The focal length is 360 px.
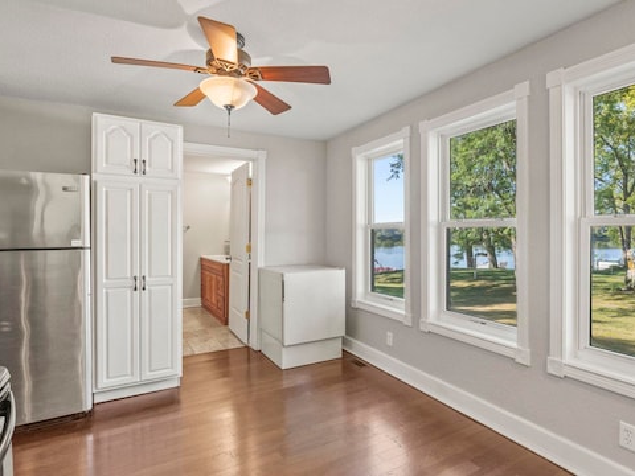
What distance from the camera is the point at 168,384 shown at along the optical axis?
3.07 meters

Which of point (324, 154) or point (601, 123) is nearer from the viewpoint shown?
point (601, 123)

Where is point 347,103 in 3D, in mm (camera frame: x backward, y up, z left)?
(-3106, 1153, -259)

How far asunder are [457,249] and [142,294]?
99.8 inches

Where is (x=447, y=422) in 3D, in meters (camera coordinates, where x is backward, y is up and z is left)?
(-2.44, -1.25, -0.89)

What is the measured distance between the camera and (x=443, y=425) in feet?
7.90

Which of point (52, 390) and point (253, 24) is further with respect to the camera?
point (52, 390)

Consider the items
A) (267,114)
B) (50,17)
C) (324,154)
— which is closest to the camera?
(50,17)

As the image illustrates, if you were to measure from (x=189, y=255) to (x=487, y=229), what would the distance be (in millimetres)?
5172

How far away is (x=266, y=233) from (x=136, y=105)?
66.8 inches

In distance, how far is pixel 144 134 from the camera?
9.65ft

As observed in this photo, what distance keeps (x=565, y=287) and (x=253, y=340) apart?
9.92 feet

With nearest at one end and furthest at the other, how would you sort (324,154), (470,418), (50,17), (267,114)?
(50,17)
(470,418)
(267,114)
(324,154)

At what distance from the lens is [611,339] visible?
193 centimetres

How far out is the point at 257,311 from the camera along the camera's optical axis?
398 centimetres

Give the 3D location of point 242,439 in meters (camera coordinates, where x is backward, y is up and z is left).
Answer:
(-2.28, -1.26, 0.46)

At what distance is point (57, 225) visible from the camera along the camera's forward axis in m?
2.50

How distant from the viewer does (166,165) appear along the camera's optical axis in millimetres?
3020

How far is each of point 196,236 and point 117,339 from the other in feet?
12.3

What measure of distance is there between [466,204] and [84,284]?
285 cm

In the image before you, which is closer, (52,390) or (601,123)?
(601,123)

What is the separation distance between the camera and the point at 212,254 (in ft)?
21.6

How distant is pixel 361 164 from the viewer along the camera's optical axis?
3.80m
